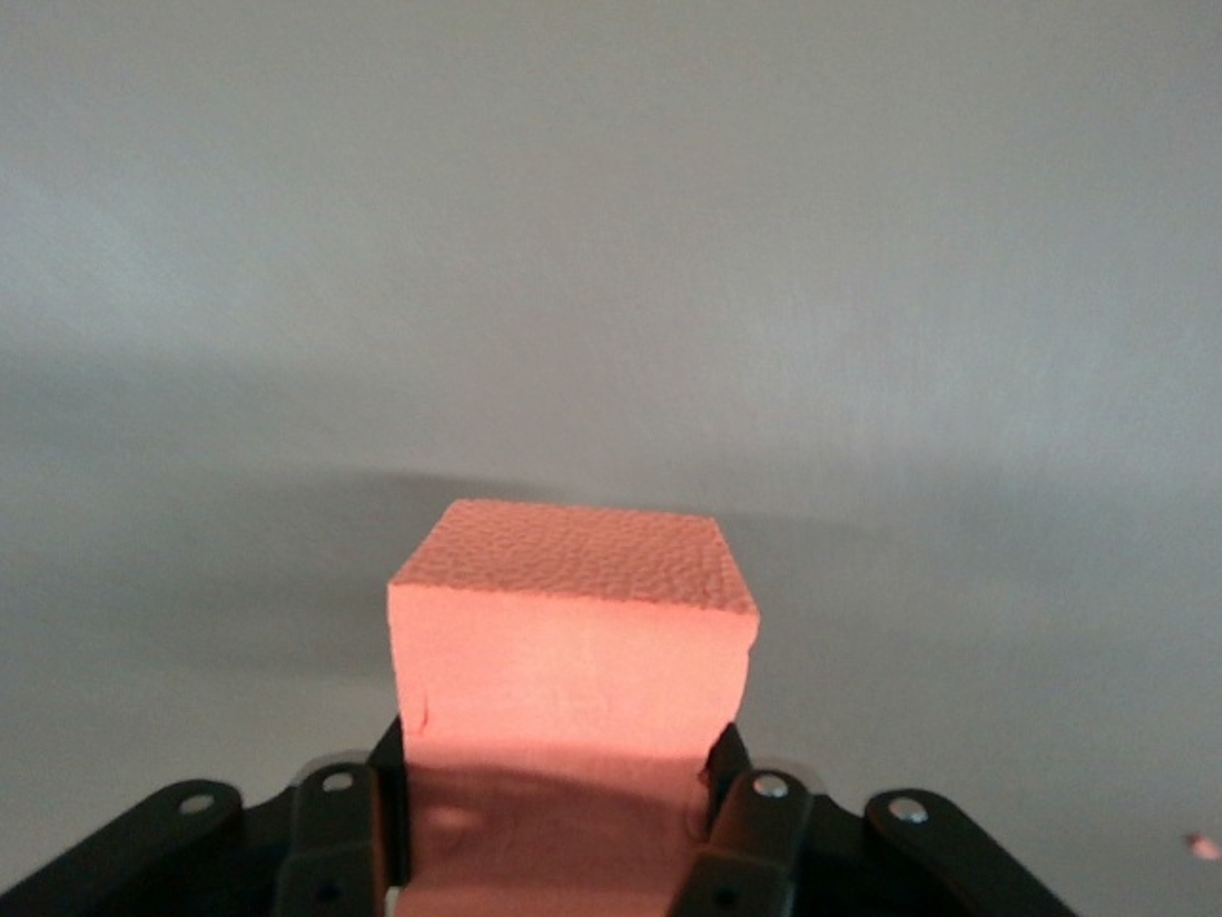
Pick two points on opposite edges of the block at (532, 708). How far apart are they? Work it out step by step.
True span ≈ 6.0 cm
Opposite edges: (400, 708), (737, 708)
Span in pixels = 737 - 400 = 337 px
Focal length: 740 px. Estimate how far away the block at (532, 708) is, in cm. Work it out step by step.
Distance = focal length · true span / span in pixels = 740 · 6.0 / 337 = 13.2 cm
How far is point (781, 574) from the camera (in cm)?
26.8
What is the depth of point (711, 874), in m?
0.089
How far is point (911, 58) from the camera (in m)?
0.252
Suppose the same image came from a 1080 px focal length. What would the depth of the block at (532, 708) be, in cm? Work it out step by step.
Distance = focal length · true span / span in pixels = 1080 · 6.0 / 337 = 19.2 cm
